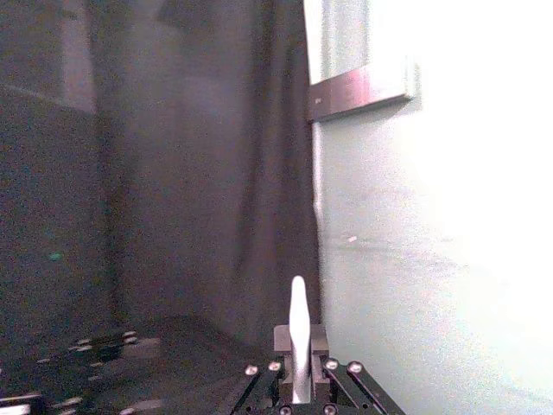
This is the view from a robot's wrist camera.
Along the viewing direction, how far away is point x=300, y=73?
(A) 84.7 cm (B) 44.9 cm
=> A
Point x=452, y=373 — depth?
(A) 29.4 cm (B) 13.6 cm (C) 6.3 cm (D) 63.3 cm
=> D
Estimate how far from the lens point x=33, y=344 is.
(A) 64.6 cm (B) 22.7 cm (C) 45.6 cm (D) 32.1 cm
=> A
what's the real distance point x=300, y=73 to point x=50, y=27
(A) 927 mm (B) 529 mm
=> B
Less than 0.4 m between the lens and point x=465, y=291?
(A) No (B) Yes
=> A
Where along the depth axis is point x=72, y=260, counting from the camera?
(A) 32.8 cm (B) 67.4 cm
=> B
